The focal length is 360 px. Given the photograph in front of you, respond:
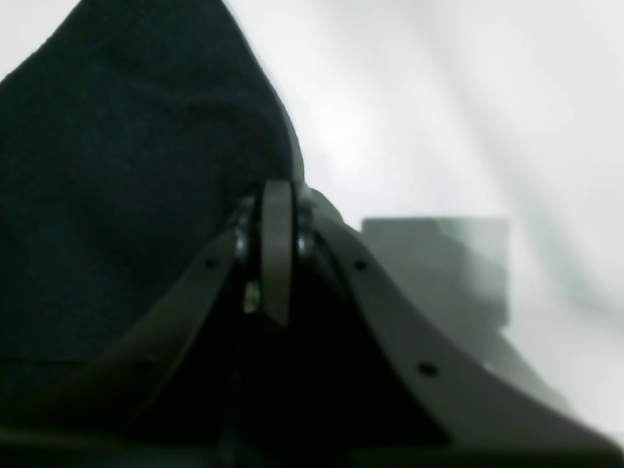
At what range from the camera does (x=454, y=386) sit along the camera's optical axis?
5.6cm

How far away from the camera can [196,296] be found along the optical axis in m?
0.074

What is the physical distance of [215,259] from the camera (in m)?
0.086

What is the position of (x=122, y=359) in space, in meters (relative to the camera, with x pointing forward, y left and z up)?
(0.057, 0.032, -0.021)

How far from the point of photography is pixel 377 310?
0.070 meters

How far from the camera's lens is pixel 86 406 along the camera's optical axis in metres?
0.048

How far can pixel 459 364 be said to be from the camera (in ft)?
0.196

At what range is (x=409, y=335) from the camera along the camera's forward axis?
2.56 inches

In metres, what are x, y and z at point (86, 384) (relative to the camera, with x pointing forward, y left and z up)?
(0.051, 0.034, -0.023)

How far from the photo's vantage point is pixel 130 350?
5.9cm

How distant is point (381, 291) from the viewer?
76 millimetres
